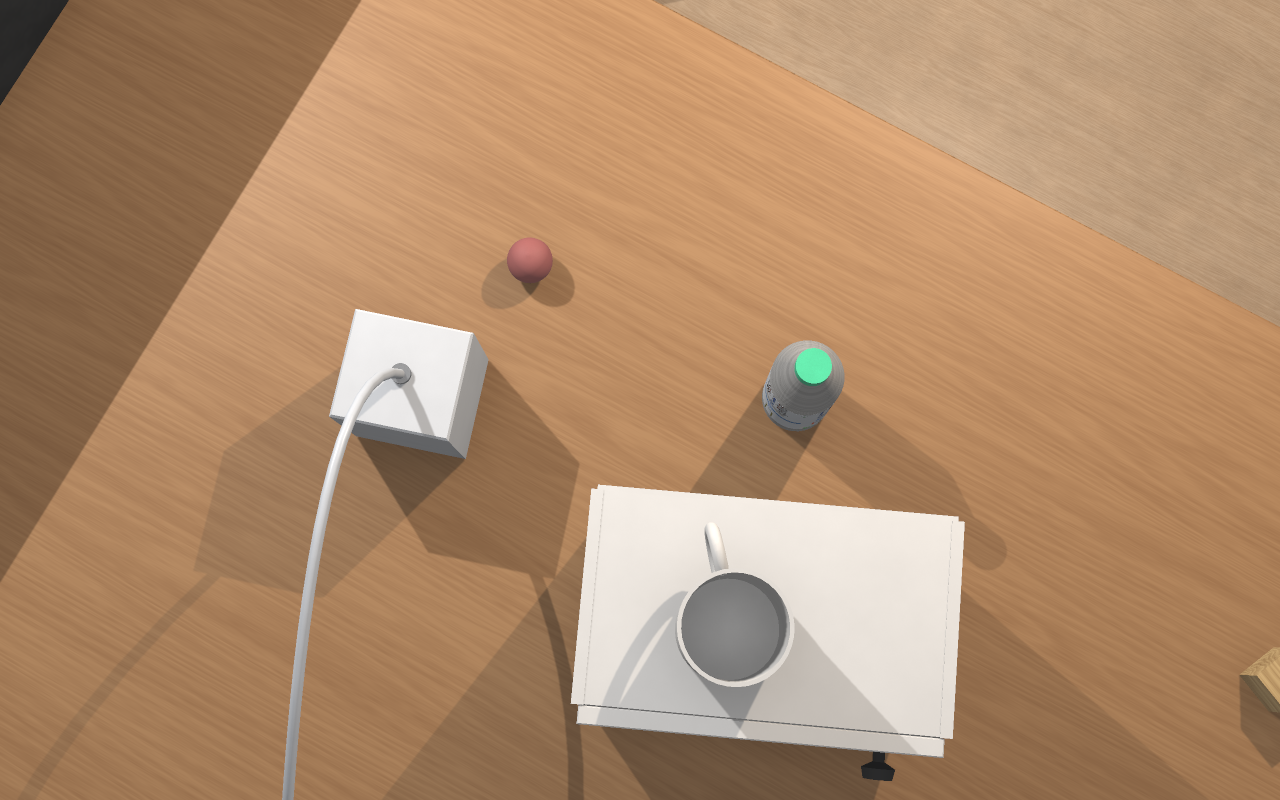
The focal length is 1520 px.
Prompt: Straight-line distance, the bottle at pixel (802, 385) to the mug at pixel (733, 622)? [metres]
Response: 0.24

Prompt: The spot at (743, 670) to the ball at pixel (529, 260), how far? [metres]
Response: 0.46

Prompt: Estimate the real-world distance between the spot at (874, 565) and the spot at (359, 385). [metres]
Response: 0.47

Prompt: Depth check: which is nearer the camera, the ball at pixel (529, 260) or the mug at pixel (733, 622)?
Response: mug

